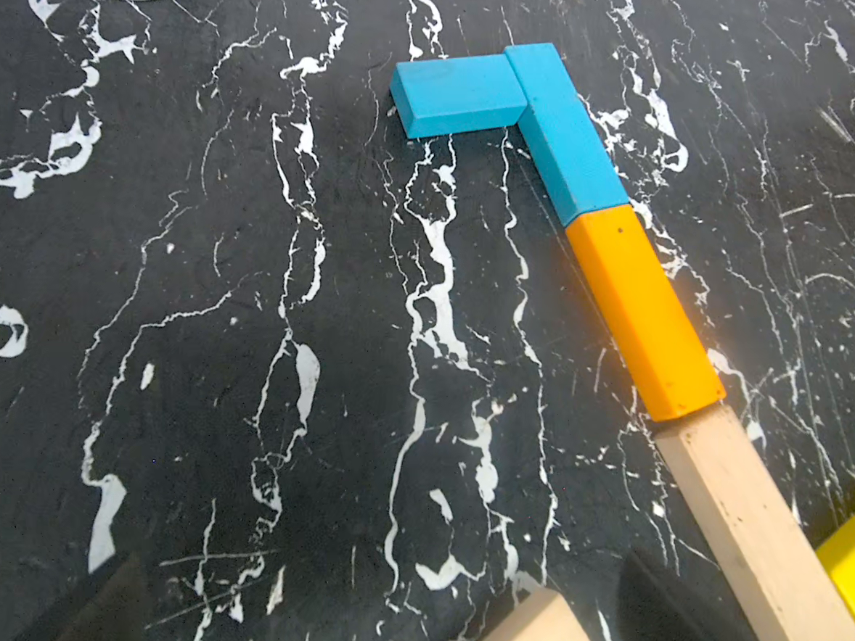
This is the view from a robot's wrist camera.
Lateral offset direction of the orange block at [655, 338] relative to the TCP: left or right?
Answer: I'd say right.
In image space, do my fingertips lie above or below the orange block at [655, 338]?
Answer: The fingertips appear below the orange block at [655, 338] in the image.
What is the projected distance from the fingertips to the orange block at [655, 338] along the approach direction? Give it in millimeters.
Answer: 108 mm along the approach axis.
